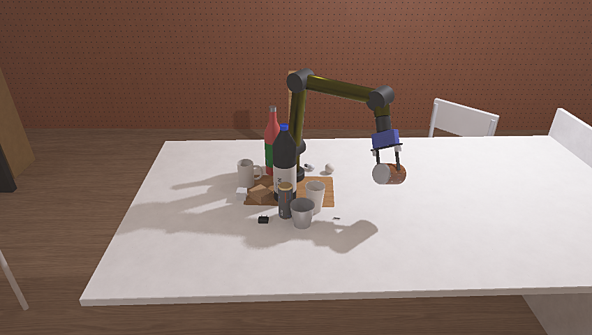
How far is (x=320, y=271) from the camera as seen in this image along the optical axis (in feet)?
4.053

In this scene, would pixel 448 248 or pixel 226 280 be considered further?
pixel 448 248

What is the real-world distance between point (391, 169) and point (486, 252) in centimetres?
40.7

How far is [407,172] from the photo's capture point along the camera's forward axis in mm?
1736

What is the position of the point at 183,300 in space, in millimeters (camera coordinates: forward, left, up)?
(1156, 326, -385)

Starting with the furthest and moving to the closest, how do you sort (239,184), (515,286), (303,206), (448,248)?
(239,184) > (303,206) > (448,248) > (515,286)

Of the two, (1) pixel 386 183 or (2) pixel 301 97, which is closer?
(1) pixel 386 183

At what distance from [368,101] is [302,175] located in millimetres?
434

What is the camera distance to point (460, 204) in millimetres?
1534

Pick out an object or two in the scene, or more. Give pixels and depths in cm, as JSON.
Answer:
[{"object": "cup", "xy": [315, 195], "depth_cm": 143.1}, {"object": "can", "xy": [285, 199], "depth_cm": 140.6}, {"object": "box", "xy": [260, 194], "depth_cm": 153.4}]

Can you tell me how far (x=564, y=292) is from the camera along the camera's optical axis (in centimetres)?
119.2

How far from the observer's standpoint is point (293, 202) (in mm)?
1416

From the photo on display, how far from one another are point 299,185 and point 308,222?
0.274 meters

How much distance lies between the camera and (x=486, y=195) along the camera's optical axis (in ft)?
5.219

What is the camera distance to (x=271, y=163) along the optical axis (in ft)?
5.521

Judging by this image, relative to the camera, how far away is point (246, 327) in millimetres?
2125

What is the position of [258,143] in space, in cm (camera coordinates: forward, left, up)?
(197.3, 18.4, 11.9)

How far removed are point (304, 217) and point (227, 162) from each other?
0.590m
